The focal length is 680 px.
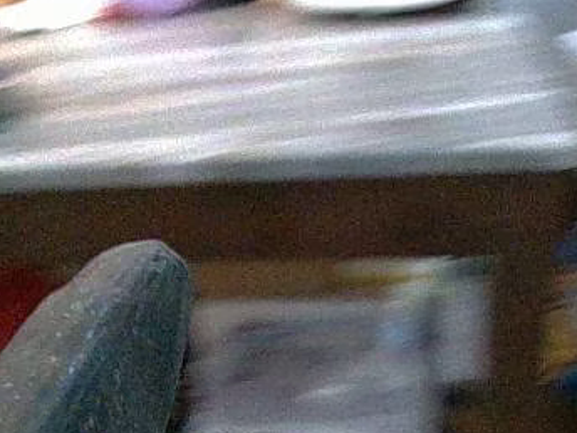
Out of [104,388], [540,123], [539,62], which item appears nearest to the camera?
[104,388]

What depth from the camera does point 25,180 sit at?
0.455 metres

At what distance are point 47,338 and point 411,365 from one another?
0.857 meters

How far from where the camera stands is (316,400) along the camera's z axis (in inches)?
34.03

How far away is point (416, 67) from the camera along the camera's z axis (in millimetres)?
555

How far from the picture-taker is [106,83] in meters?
0.615

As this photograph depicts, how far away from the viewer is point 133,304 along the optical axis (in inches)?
3.12

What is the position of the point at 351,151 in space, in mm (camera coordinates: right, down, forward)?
(38, -38, 407)

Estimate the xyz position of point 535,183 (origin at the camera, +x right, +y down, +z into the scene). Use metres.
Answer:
(0.147, -0.020, 0.398)

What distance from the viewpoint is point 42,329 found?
74mm

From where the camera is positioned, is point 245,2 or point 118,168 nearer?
point 118,168

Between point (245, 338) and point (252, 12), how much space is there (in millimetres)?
449

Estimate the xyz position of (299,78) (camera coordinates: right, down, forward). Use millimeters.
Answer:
(10, -112, 564)

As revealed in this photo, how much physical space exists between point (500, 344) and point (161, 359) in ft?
1.433

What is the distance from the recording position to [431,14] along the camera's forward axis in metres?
0.747

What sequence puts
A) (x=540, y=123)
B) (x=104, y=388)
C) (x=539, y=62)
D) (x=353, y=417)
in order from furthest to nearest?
(x=353, y=417)
(x=539, y=62)
(x=540, y=123)
(x=104, y=388)

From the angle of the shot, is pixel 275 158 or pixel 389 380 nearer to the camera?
pixel 275 158

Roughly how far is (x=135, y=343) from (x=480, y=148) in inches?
13.56

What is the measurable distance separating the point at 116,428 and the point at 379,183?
0.353 meters

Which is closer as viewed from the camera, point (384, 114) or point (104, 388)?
point (104, 388)

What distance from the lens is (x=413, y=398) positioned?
2.754 feet

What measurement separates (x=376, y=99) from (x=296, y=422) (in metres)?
0.494

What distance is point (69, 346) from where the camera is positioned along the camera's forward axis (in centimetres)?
7.0
